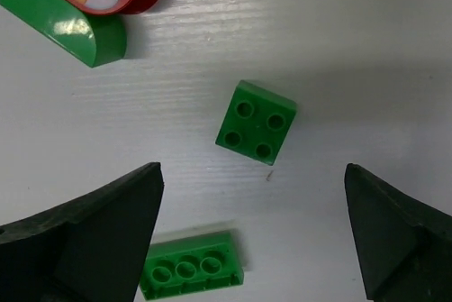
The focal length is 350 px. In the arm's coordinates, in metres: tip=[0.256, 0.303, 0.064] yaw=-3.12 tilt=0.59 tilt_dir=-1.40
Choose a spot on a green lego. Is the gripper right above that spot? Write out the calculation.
Green lego: at (259, 117)
Going straight down, the gripper lands at: (260, 151)
Offset right in the picture ≈ 0.000 m
Offset up in the picture ≈ 0.016 m
Picture right, in the arm's axes = (cos(yaw), sin(yaw)) = (cos(-3.12), sin(-3.12)) = (-1.000, -0.022)
Picture up, in the arm's axes = (-sin(yaw), cos(yaw)) = (0.022, -1.000)
Move = offset right × picture right + offset up × picture up = 0.000 × (-1.000, -0.022) + 0.016 × (0.022, -1.000) = (0.000, -0.016) m
Goal = tip + move = (0.256, 0.303) + (0.000, -0.016) = (0.256, 0.287) m
Distance to move = √(0.000² + (-0.016)²) = 0.016 m
Lined up (within 0.02 m)? 0.016 < 0.02, so yes
